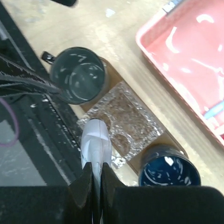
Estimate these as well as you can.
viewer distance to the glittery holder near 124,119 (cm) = 31
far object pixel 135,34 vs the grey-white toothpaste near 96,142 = pixel 135,34
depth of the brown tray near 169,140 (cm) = 38
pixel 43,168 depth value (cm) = 44
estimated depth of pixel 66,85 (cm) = 37
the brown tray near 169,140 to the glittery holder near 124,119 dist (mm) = 121
